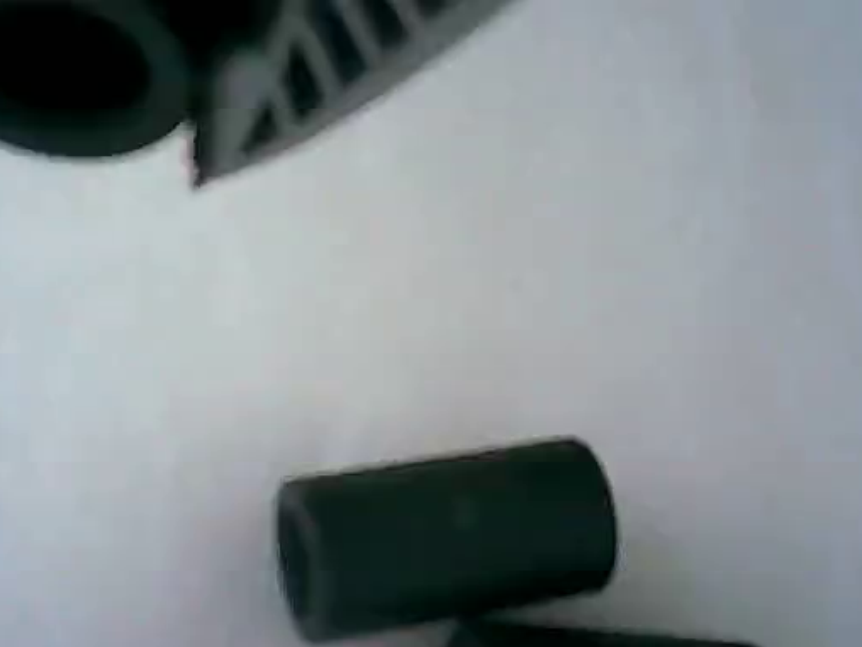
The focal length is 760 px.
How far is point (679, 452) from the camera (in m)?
0.21
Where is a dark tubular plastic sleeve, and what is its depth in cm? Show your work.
Pixel: (387, 547)
Opposite edges: (281, 564), (612, 509)
Apparent size = sqrt((612 - 281)^2 + (564 - 509)^2) = 336 px
Actual size ≈ 8.8 cm
Distance from the camera = focal length * actual size / apparent size = 760 * 8.8 / 336 = 19.9 cm
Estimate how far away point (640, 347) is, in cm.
20.2
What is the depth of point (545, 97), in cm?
19.0
